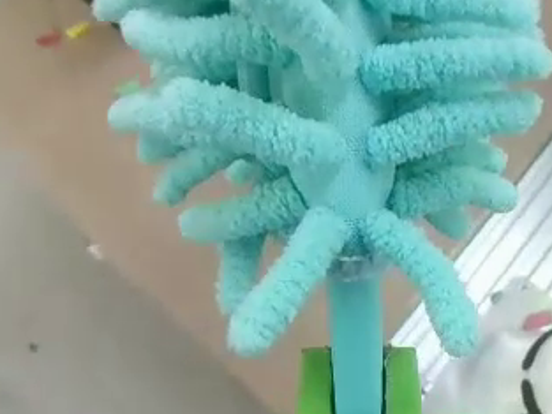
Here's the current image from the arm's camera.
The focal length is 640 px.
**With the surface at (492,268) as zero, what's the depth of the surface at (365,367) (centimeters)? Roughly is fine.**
-65 centimetres

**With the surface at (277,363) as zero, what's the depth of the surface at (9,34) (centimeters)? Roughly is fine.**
10 centimetres

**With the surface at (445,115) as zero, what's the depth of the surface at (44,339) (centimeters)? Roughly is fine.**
142 centimetres

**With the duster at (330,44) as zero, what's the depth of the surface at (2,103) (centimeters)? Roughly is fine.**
59 centimetres

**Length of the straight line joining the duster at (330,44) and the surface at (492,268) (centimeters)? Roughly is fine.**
74 centimetres

